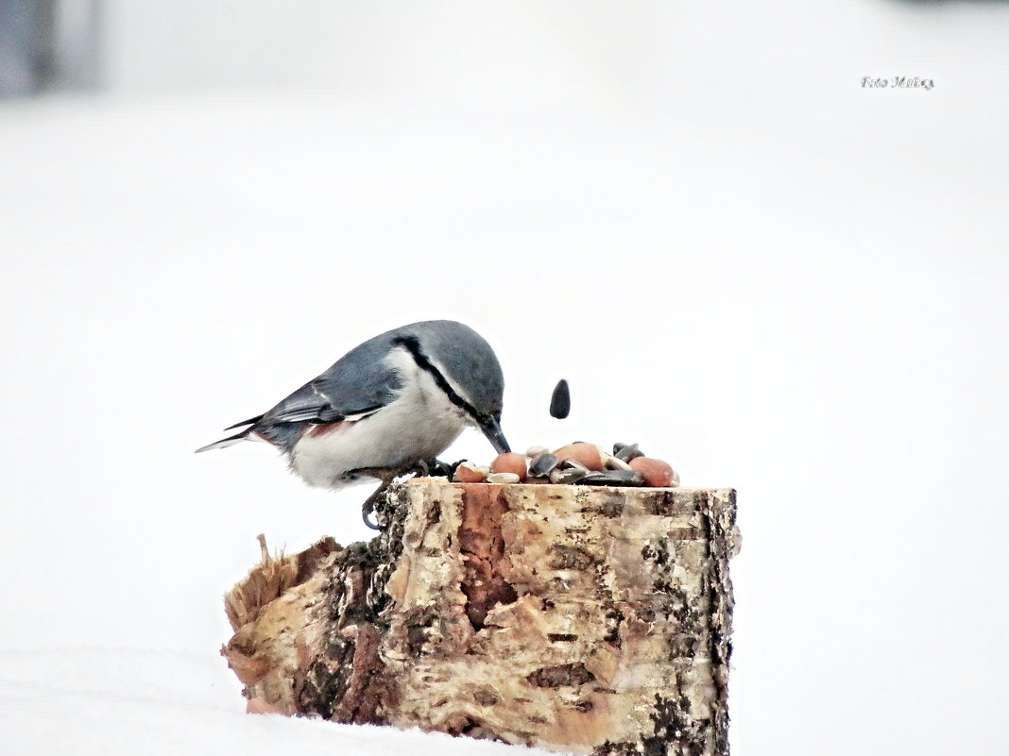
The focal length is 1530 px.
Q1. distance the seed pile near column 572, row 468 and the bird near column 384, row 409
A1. around 111 millimeters

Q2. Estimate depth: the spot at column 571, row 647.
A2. around 495 millimeters

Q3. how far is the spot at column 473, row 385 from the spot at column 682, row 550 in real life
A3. around 126 millimeters

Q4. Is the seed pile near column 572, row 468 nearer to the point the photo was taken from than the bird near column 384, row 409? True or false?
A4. true

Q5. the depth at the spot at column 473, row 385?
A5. around 586 millimeters

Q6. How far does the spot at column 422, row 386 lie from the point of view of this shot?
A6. around 608 millimeters

